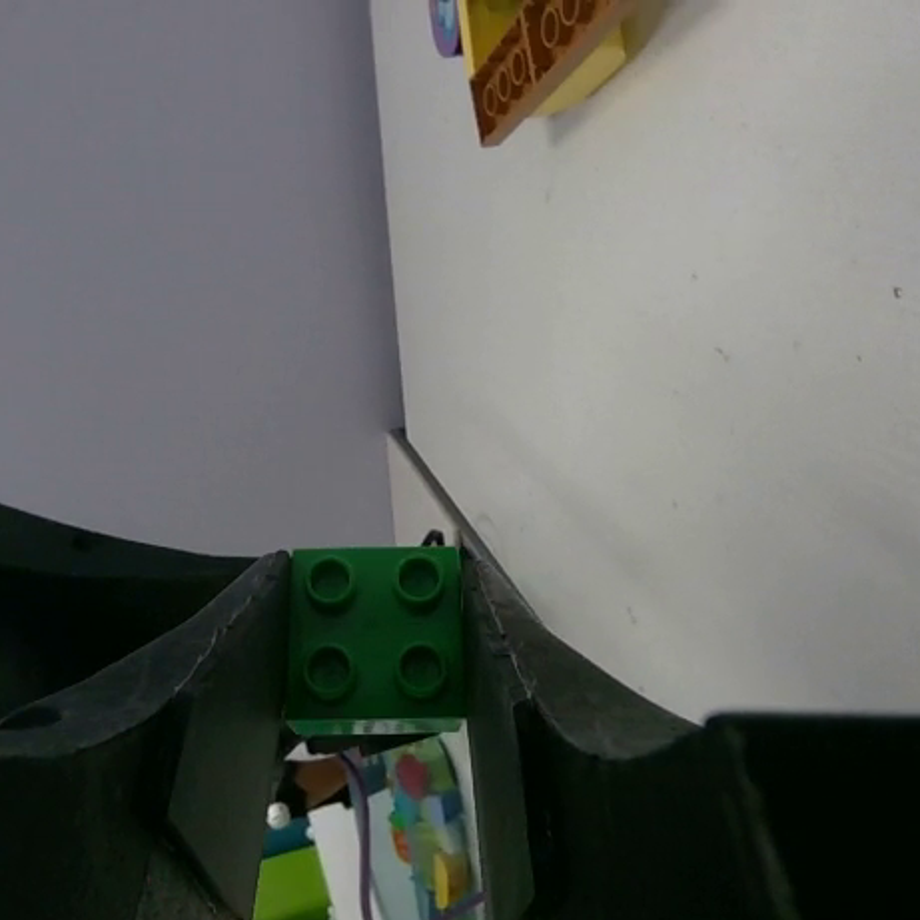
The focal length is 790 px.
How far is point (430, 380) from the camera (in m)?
0.65
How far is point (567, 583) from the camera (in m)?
0.46
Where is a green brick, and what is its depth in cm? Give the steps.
Location: (376, 613)
Edges: (373, 550), (376, 734)
Size in the image = √((376 - 373)² + (734 - 550)²) = 184 px
Physical size ≈ 3.4 cm
Distance from the camera = focal length · physical size / size in the image = 790 · 3.4 / 184 = 14.6 cm
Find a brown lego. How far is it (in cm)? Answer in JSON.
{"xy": [553, 34], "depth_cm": 28.8}
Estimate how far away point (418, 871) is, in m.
0.90
